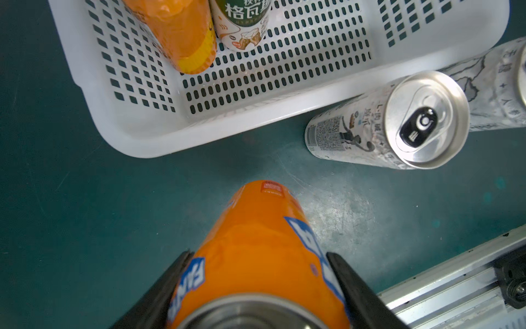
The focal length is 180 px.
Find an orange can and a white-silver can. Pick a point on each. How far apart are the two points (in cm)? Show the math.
Orange can: pixel (258, 279), depth ≈ 5.1 cm
White-silver can: pixel (400, 127), depth ≈ 10.8 cm
Gap in the image plane ≈ 9.7 cm
Depth gap = 10.8 - 5.1 = 5.7 cm
Distance = sqrt(gap in the image plane^2 + depth gap^2) = sqrt(9.7^2 + 5.7^2) = 11.3 cm
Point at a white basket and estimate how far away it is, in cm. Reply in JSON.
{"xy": [338, 47], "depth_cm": 24.4}
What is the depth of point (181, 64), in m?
0.201
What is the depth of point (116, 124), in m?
0.136
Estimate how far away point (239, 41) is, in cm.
20.8
